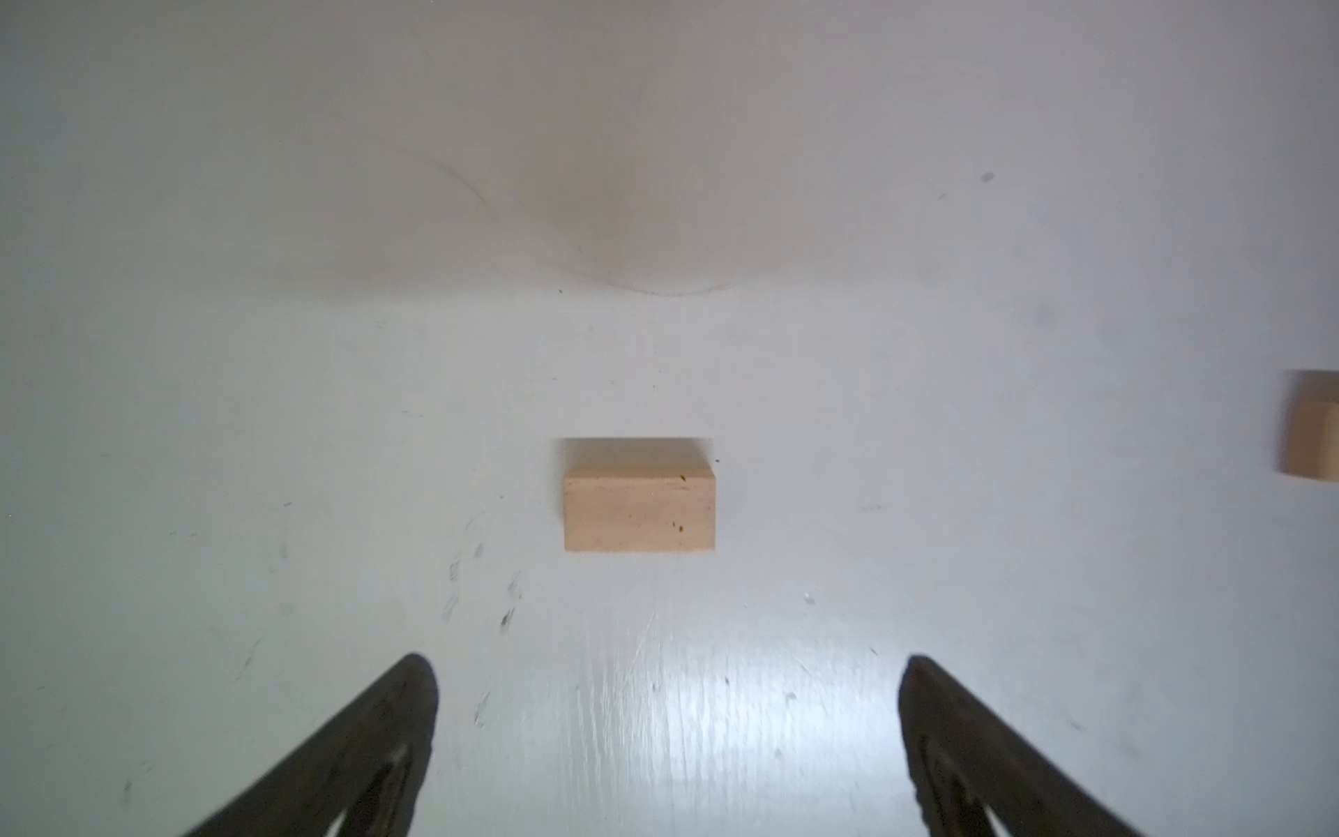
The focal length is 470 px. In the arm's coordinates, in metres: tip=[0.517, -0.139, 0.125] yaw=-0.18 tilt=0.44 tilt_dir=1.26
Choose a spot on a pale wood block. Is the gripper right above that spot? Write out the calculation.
Pale wood block: at (630, 510)
Spot straight below the gripper: (654, 550)
Gap right in the picture ≈ -0.009 m
Gap up in the picture ≈ 0.015 m
Picture right, in the arm's axes = (cos(yaw), sin(yaw)) = (cos(-0.18), sin(-0.18)) = (0.984, -0.179)
Picture up, in the arm's axes = (-sin(yaw), cos(yaw)) = (0.179, 0.984)
Move = gap right · picture right + gap up · picture up = -0.009 · (0.984, -0.179) + 0.015 · (0.179, 0.984) = (-0.006, 0.016) m
Target = tip + move = (0.517, -0.139) + (-0.006, 0.016) = (0.511, -0.123) m
Distance to move = √((-0.006)² + 0.016²) = 0.017 m
Lined up (within 0.02 m)? 0.017 < 0.02, so yes
